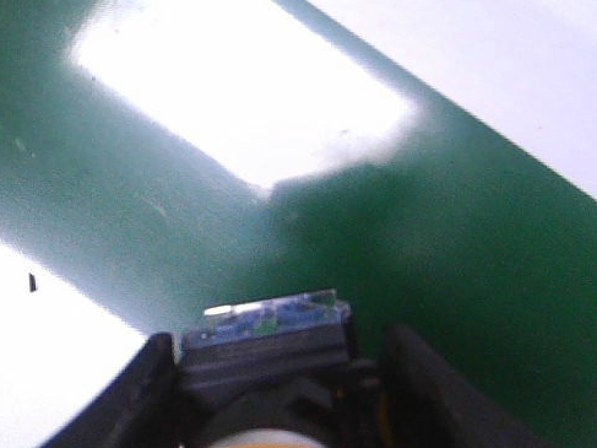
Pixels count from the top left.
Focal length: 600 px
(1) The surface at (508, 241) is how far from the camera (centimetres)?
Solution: ~22.9 centimetres
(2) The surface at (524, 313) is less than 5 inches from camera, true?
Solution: No
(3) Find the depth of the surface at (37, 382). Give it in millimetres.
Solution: ~314 millimetres
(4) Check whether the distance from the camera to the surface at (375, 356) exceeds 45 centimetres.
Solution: No
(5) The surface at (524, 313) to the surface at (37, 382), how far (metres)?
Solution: ~0.241 metres
